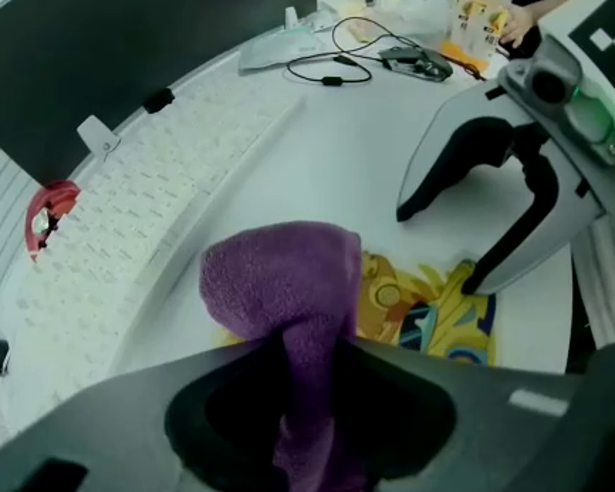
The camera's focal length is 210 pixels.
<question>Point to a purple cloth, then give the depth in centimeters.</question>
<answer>(281, 283), 9.3 centimeters</answer>
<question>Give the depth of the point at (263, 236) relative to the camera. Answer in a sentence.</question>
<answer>The depth of the point at (263, 236) is 10.1 centimeters.</answer>
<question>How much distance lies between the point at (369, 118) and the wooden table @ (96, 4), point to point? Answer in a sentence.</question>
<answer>I don't see the wooden table anywhere in the frame.</answer>
